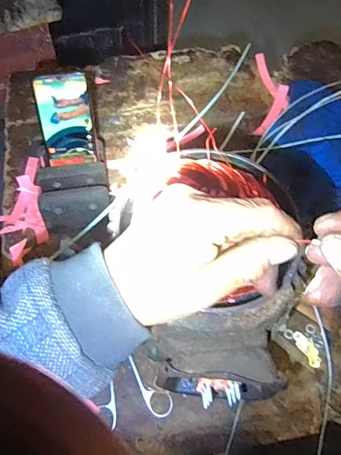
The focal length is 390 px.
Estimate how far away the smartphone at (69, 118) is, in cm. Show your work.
Opposite edges: (58, 73), (72, 164)
Actual size across the line of sight: about 13.5 cm
Size in the image = sqrt((72 - 58)^2 + (164 - 73)^2) = 92 px
Depth = focal length * actual size / size in the image = 390 * 13.5 / 92 = 57.2 cm
